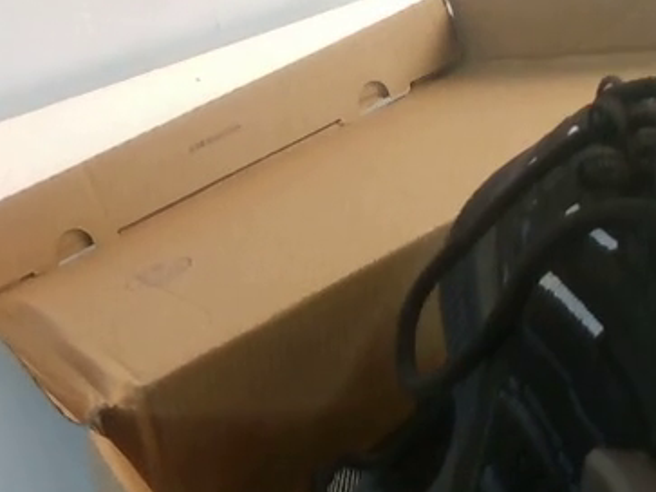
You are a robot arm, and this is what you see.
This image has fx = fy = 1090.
Question: How far into the scene is the spot at <468, 170>, counting from the camera?
[A] 16 cm [B] 9 cm [C] 27 cm [D] 46 cm
Answer: [D]

Question: Is the spot at <291, 225> nearer the camera than the box at <237, 319> is?
[A] No [B] Yes
Answer: [A]

Question: If I'm looking through this camera, how far away is the spot at <24, 104>?
[A] 67 cm [B] 38 cm
Answer: [A]

Question: is the spot at <351, 250> further away than 18 cm from cam
[A] Yes [B] No
Answer: [A]

Question: Work out how far the spot at <261, 35> is from the camera's viewpoint.
[A] 43 cm [B] 71 cm
Answer: [B]

Question: 40 cm — is the spot at <224, 116> closer than that to the camera?
[A] No [B] Yes
Answer: [A]

Question: The spot at <196, 279> is how far from the camera?
[A] 44 cm [B] 80 cm
Answer: [A]

